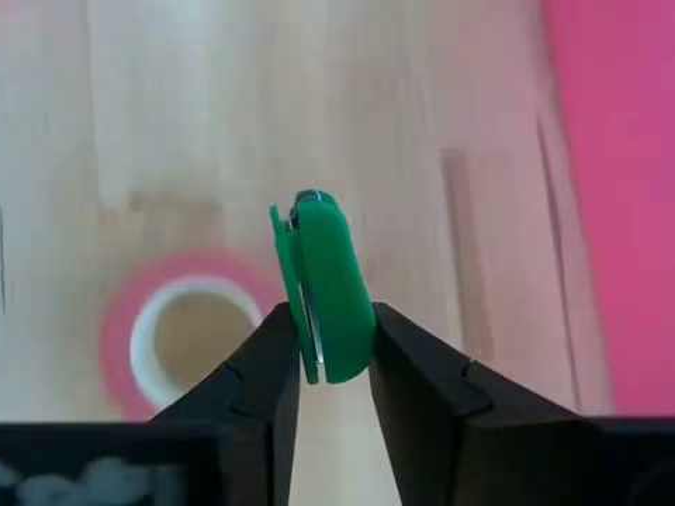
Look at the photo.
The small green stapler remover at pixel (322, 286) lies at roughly 3.5 inches from the camera.
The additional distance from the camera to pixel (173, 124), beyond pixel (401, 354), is 3.1 inches.
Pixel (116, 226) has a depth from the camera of 6.2 inches.
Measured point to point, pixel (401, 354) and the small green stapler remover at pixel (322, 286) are 0.8 inches apart.
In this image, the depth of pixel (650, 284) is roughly 7.7 inches.
